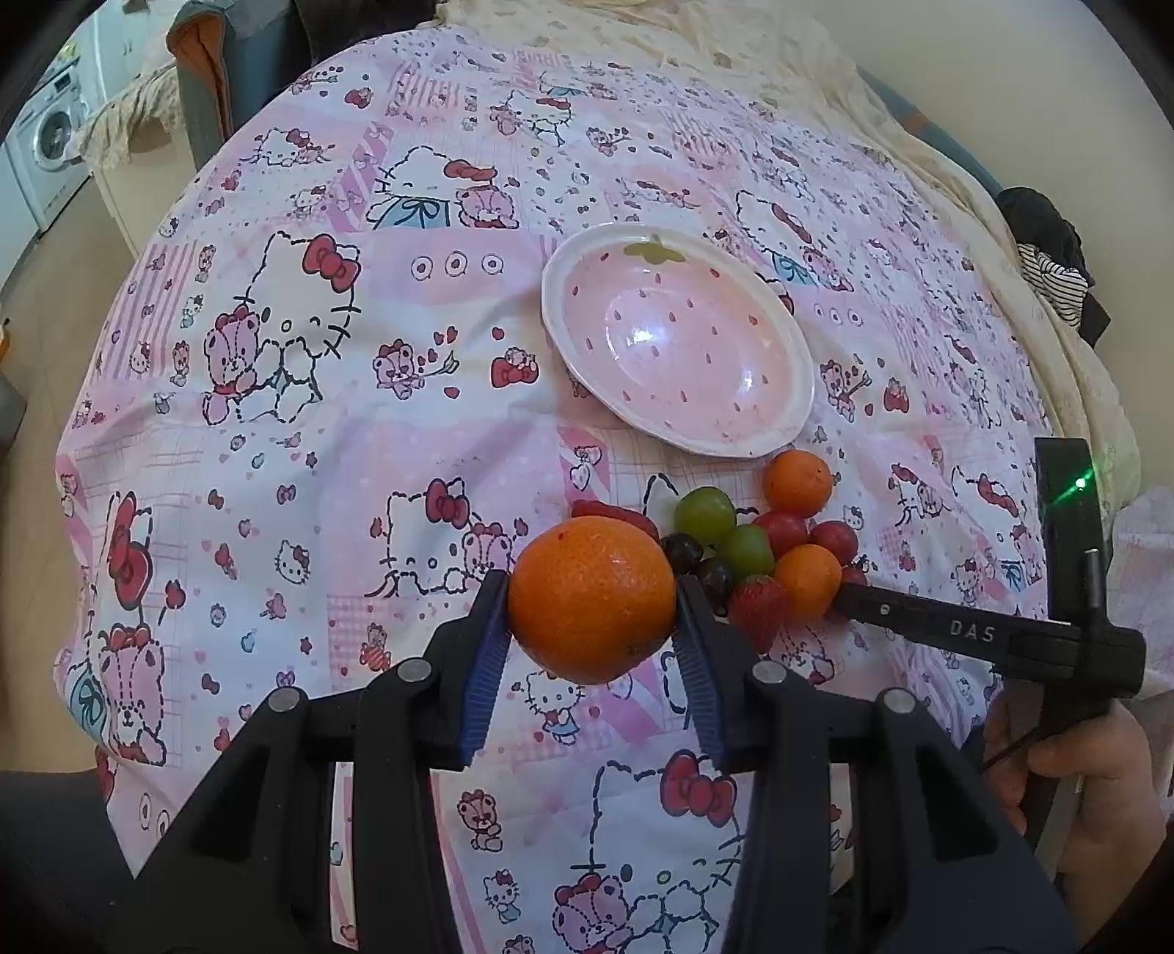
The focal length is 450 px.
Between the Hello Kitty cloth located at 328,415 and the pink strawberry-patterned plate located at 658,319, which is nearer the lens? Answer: the Hello Kitty cloth
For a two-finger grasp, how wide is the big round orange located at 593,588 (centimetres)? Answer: approx. 3.9 centimetres
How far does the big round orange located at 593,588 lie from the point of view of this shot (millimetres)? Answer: approx. 93 millimetres
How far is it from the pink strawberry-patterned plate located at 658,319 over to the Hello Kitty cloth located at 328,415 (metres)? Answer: approx. 0.225 metres
